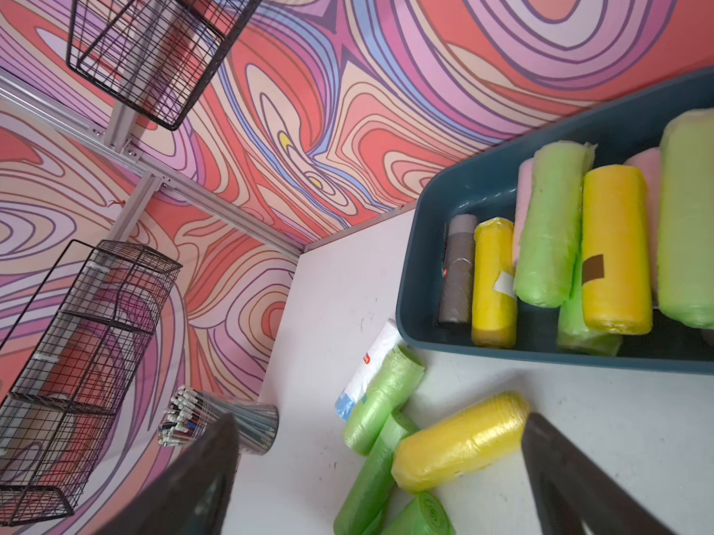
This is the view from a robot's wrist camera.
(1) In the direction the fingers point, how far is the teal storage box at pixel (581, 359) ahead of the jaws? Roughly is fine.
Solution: 13 cm
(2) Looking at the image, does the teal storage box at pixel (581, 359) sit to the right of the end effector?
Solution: Yes
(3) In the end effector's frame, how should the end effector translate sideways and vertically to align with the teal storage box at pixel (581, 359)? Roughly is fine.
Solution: Right: 16 cm, then down: 10 cm
